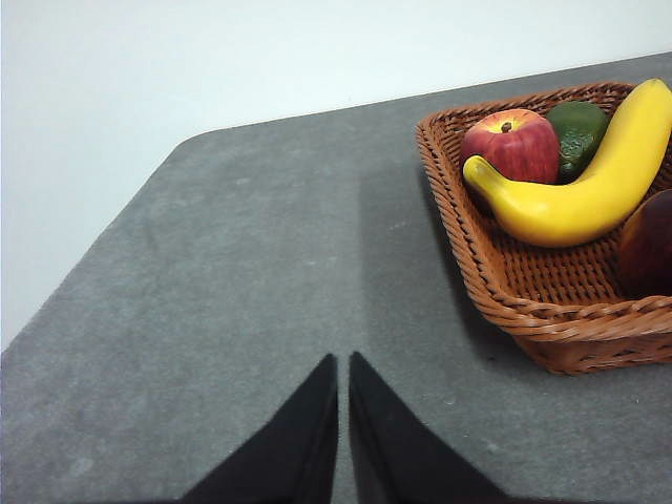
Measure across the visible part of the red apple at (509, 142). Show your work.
Physical size ~ 6.5 cm
Endpoints: (464, 136), (559, 150)
Size in pixels = sqrt((559 - 464)**2 + (150 - 136)**2) = 96 px
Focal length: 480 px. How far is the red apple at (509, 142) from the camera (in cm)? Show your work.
Distance from the camera = focal length * physical size / size in pixels = 480 * 6.5 / 96 = 32.5 cm
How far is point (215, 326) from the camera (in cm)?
33.3
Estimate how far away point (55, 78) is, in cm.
69.5
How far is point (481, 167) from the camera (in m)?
0.291
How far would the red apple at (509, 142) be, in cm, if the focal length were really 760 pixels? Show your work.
Distance from the camera = focal length * physical size / size in pixels = 760 * 6.5 / 96 = 51.5 cm
